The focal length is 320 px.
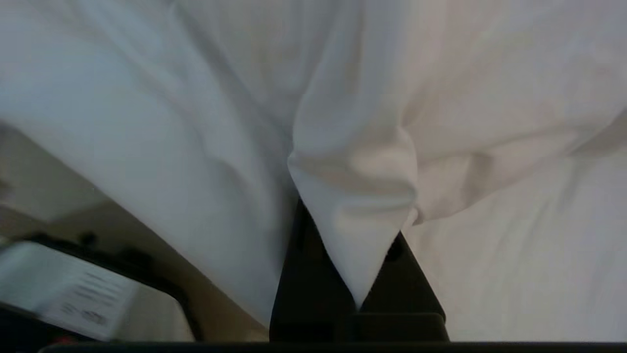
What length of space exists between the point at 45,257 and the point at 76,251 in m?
0.038

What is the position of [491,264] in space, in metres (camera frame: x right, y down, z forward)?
(0.161, 0.079, 0.286)

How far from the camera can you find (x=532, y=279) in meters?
0.295

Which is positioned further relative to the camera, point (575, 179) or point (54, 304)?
point (54, 304)

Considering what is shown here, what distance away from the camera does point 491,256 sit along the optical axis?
287mm

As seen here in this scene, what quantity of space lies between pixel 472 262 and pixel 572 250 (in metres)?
0.116

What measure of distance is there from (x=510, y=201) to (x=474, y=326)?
0.393 ft

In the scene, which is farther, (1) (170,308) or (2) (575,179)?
(1) (170,308)

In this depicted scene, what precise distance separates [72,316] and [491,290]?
574mm

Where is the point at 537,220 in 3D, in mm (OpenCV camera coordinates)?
(217, 41, 305)

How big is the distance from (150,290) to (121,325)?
0.205ft

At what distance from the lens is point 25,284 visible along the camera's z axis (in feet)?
1.548

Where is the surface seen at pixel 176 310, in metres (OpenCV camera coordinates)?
(-0.233, 0.224, 0.535)

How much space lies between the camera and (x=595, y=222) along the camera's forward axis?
32.1 centimetres

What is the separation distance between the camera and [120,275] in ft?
1.671

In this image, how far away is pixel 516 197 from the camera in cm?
30.2

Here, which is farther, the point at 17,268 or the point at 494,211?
the point at 17,268

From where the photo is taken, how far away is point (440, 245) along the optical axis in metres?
0.277

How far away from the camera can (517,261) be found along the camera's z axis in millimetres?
293

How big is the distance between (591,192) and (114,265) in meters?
0.660

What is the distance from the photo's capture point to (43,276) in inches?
19.00
